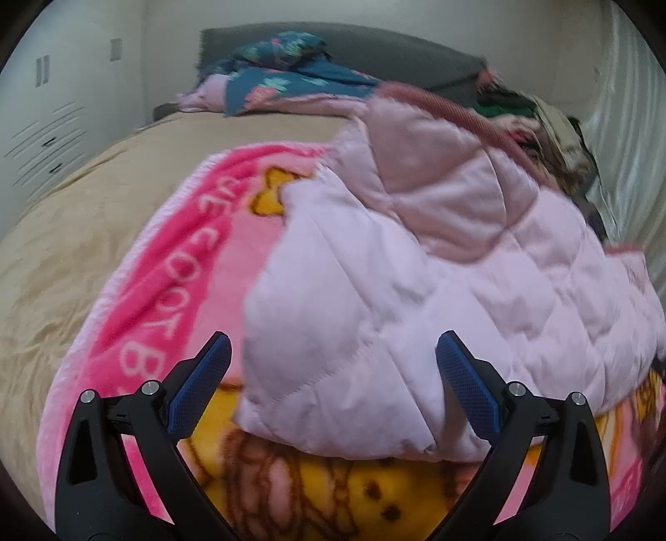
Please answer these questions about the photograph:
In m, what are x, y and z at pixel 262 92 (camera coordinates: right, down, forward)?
(-0.301, -0.742, 0.898)

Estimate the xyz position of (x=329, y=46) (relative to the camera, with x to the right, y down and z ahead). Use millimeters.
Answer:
(-20, -1518, 1311)

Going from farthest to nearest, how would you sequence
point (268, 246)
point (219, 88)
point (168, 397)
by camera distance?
point (219, 88), point (268, 246), point (168, 397)

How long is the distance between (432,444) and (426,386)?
0.109ft

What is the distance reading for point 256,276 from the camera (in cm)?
25.3

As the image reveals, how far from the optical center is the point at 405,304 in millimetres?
127

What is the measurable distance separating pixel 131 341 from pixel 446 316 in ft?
0.80

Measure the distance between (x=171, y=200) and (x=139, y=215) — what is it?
0.216 feet

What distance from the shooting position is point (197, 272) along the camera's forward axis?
248 mm

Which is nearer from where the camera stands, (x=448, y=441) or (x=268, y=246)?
(x=448, y=441)

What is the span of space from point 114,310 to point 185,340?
99 mm

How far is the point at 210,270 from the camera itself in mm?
251

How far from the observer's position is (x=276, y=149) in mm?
501

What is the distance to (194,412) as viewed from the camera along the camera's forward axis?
0.226ft

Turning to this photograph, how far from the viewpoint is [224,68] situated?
1036 mm

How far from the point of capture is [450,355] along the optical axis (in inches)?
3.75

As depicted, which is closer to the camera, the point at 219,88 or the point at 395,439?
the point at 395,439

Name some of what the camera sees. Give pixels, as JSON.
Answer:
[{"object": "pale pink quilted padded garment", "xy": [437, 265]}, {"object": "tan sheet", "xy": [63, 234]}]
